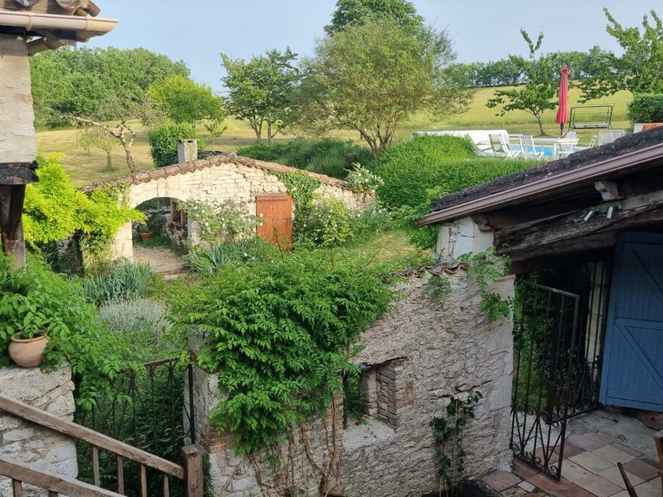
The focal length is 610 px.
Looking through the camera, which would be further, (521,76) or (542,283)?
(521,76)

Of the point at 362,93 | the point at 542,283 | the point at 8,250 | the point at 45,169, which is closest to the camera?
the point at 8,250

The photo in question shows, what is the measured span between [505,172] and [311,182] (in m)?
5.03

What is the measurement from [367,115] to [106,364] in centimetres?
1744

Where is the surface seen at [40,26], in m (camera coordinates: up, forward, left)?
(1.68, 4.48, 2.20)

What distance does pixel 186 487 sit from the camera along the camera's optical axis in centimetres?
462

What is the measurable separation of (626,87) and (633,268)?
64.4 ft

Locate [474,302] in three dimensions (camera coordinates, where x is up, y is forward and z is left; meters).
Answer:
(-0.53, 6.16, -1.40)

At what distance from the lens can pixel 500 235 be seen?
6.26 meters

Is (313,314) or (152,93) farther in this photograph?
(152,93)

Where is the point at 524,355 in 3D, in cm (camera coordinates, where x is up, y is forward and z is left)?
(-150, 871, -267)

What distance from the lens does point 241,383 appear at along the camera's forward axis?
15.3 ft

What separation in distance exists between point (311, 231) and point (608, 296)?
340 inches

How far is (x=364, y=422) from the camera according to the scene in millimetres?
5760

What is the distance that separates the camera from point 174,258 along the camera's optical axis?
15.1 metres

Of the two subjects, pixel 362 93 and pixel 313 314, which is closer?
pixel 313 314

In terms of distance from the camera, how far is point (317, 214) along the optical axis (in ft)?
51.2

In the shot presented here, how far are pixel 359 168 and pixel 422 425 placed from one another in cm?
1143

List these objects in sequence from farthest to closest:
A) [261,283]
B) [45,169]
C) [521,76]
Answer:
[521,76], [45,169], [261,283]

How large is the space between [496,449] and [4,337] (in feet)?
16.7

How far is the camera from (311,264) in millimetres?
5189

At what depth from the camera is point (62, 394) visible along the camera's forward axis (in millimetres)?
4045

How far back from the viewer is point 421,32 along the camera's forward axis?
942 inches
